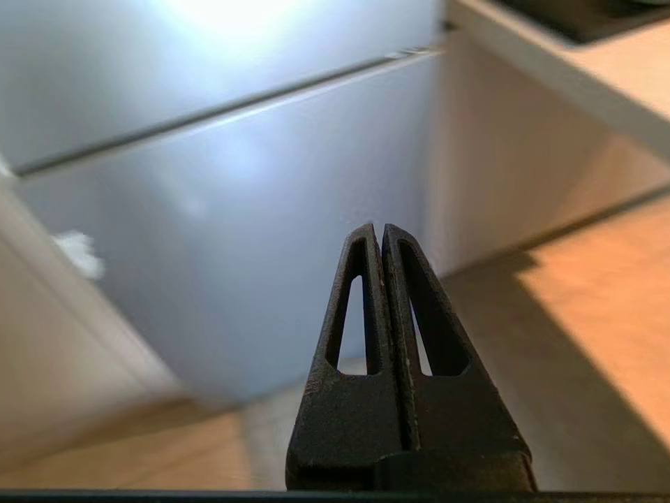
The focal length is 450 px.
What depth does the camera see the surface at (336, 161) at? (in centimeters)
It's roughly 75.1 centimeters from the lens.
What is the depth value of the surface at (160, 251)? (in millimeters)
I'd estimate 742 millimeters.
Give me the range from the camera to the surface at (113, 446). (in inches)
Estimated at 45.1 inches.
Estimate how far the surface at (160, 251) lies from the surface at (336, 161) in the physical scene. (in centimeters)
Straight line: 32.0 centimeters.
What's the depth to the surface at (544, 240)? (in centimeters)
Estimated at 139.5 centimeters.
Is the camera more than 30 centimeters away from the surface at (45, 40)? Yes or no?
Yes
